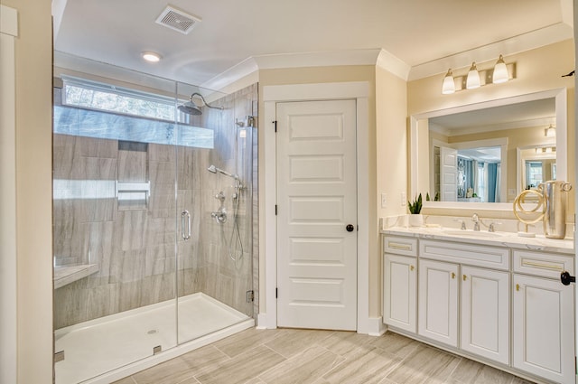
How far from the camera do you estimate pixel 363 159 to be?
2699 mm

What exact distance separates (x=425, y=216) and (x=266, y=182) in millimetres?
1619

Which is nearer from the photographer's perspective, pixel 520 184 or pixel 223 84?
pixel 520 184

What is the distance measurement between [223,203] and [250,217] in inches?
17.0

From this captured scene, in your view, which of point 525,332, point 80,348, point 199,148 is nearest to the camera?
point 525,332

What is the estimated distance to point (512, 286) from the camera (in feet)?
6.79

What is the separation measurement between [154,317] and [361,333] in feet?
6.56

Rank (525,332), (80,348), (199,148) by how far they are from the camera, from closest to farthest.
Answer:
(525,332) → (80,348) → (199,148)

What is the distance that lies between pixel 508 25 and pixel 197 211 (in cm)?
316

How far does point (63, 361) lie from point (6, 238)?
4.74ft

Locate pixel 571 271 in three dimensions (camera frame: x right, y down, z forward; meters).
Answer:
(1.72, 0.48, 1.85)

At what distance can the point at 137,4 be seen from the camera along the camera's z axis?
1.99 m

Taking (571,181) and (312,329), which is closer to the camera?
(571,181)

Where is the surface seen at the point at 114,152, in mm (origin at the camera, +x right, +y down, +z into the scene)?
(-1671, -380, 2902)

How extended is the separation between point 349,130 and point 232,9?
1.34 m

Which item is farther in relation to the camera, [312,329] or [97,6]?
[312,329]

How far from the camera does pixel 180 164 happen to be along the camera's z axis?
3.18 m

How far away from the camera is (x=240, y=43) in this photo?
252 cm

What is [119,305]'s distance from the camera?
301cm

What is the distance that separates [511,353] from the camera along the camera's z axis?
6.74ft

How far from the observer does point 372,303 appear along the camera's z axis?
2729 mm

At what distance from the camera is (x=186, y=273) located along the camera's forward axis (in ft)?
10.9

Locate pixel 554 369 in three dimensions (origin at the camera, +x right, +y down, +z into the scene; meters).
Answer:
(1.65, 1.10, 1.89)
